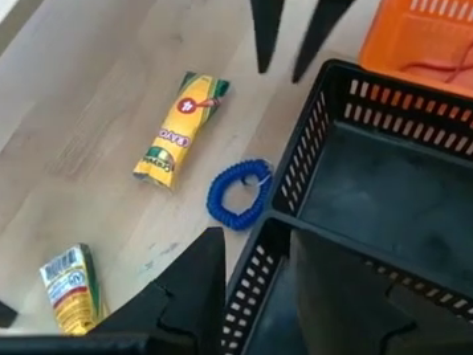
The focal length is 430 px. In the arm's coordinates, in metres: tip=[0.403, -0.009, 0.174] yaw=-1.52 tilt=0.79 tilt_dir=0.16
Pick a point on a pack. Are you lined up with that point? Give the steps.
Pack: at (179, 129)
Spot straight below the gripper: (264, 316)
Gap right in the picture ≈ -0.053 m
Gap up in the picture ≈ 0.125 m
Picture right, in the arm's axes = (cos(yaw), sin(yaw)) = (cos(-1.52), sin(-1.52)) = (0.051, -0.999)
Picture up, in the arm's axes = (-sin(yaw), cos(yaw)) = (0.999, 0.051)
Move = gap right * picture right + gap up * picture up = -0.053 * (0.051, -0.999) + 0.125 * (0.999, 0.051) = (0.122, 0.059) m
New position = tip + move = (0.403, -0.009) + (0.122, 0.059) = (0.525, 0.050) m
Length of the move = sqrt(0.122^2 + 0.059^2) = 0.136 m
Lined up (within 0.02 m)? 0.136 >= 0.02, so no
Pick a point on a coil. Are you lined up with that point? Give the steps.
Coil: at (241, 194)
Spot straight below the gripper: (264, 316)
Gap right in the picture ≈ -0.012 m
Gap up in the picture ≈ 0.084 m
Picture right, in the arm's axes = (cos(yaw), sin(yaw)) = (cos(-1.52), sin(-1.52)) = (0.051, -0.999)
Picture up, in the arm's axes = (-sin(yaw), cos(yaw)) = (0.999, 0.051)
Move = gap right * picture right + gap up * picture up = -0.012 * (0.051, -0.999) + 0.084 * (0.999, 0.051) = (0.083, 0.016) m
New position = tip + move = (0.403, -0.009) + (0.083, 0.016) = (0.486, 0.007) m
Length of the move = sqrt(0.083^2 + 0.016^2) = 0.085 m
Lined up (within 0.02 m)? 0.085 >= 0.02, so no
